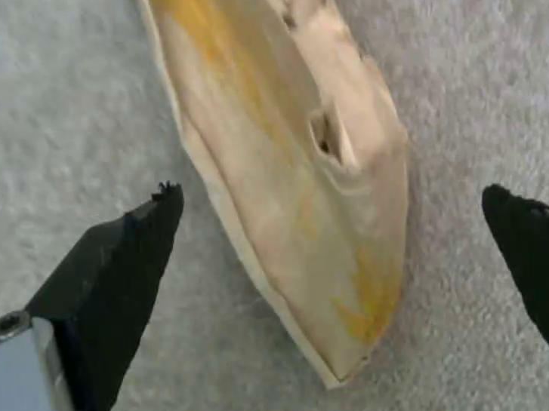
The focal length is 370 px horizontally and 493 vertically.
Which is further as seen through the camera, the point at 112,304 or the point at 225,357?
the point at 225,357

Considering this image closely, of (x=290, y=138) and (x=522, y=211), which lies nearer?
(x=522, y=211)

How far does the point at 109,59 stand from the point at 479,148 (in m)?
0.174

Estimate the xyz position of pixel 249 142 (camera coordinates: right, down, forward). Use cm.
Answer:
(-0.9, -1.8, 13.7)

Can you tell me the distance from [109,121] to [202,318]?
8.0 centimetres

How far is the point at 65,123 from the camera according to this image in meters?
0.175

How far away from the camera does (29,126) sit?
175mm

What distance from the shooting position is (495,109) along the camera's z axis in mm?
163

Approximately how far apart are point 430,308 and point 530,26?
4.48 inches

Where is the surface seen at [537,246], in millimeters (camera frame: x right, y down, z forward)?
(70, 8, 92)

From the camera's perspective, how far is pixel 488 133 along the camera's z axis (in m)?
0.162

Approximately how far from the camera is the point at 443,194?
6.32 inches

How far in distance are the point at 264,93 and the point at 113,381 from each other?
0.267ft

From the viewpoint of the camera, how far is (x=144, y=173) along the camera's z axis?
170 mm

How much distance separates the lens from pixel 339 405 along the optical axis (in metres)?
0.154

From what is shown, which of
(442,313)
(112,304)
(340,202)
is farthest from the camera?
(442,313)

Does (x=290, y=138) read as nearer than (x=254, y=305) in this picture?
Yes

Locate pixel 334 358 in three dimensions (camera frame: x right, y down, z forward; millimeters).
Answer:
(23, 44, 140)

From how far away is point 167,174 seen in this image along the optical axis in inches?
6.66

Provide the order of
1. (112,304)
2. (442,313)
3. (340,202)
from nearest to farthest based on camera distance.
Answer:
(112,304)
(340,202)
(442,313)

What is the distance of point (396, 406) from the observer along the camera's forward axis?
6.00 inches

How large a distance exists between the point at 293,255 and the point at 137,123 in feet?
0.291

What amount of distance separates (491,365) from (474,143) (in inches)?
2.92
